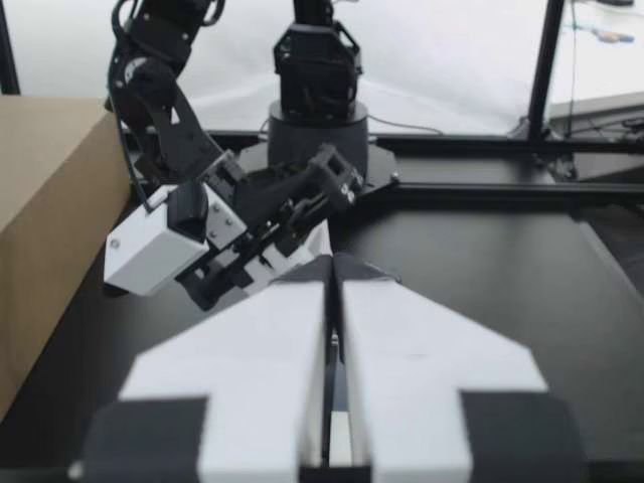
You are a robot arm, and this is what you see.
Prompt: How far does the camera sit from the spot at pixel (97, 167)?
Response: 63.6 centimeters

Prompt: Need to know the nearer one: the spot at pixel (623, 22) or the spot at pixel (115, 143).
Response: the spot at pixel (115, 143)

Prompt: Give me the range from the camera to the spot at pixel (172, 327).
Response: 55.7 centimeters

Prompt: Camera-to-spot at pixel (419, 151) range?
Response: 90.0 centimeters

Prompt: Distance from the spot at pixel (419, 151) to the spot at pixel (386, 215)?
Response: 19.5 centimeters

